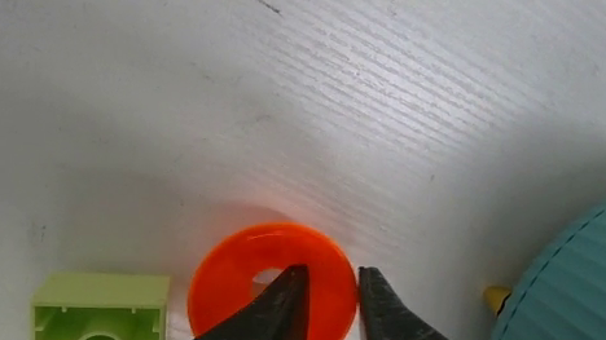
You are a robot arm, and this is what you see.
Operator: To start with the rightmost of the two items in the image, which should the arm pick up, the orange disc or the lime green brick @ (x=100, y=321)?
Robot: the orange disc
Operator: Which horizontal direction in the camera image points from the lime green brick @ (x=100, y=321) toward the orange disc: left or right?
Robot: right
